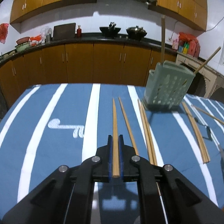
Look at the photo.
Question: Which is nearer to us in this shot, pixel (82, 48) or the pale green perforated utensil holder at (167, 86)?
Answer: The pale green perforated utensil holder at (167, 86).

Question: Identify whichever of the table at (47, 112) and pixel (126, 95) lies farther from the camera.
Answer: Pixel (126, 95).

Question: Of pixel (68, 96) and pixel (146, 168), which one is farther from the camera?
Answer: Pixel (68, 96).

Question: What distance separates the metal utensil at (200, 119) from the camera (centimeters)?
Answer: 30.3 centimetres.

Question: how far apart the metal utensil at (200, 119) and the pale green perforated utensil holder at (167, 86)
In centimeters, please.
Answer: 22.0 centimetres.

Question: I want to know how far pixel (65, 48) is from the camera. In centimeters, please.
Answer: 110.1 centimetres.

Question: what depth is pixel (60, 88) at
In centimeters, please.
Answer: 36.2 centimetres.

